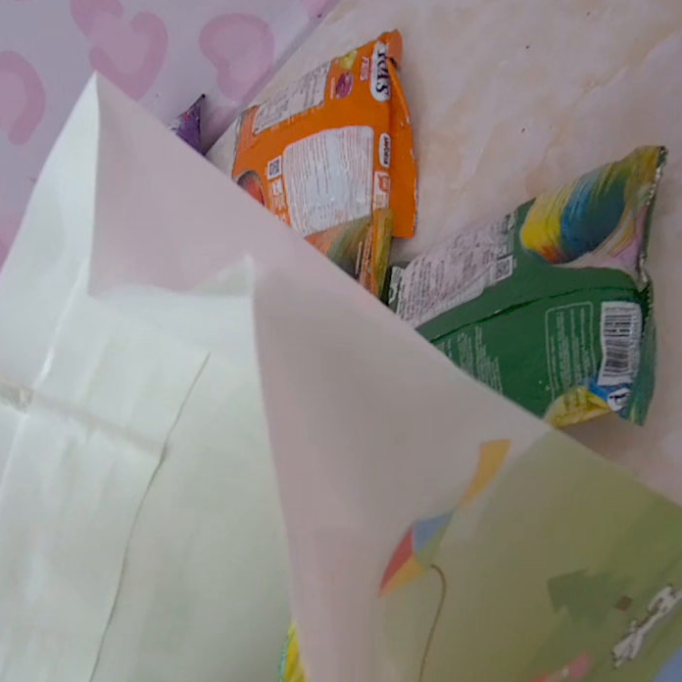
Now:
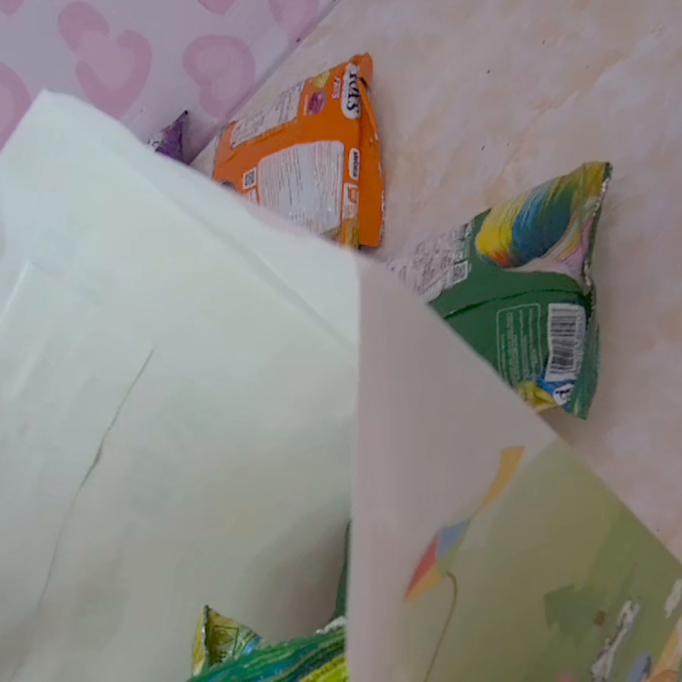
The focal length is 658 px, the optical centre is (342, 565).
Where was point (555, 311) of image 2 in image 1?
[608, 309]
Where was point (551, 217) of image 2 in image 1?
[602, 207]
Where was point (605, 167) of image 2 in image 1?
[659, 151]
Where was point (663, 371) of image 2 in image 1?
out of view
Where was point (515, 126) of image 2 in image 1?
[558, 107]
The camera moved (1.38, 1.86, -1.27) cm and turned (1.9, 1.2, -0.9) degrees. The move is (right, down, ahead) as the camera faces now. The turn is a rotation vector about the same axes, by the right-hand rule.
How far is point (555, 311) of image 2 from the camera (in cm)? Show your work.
Same point in image 1: (608, 309)
Lens distortion: small, but non-square pixels can throw off triangulation
Depth ~ 31.9 cm
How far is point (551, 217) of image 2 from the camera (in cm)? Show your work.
Same point in image 1: (602, 207)
Lens distortion: small, but non-square pixels can throw off triangulation
Depth ~ 33.4 cm
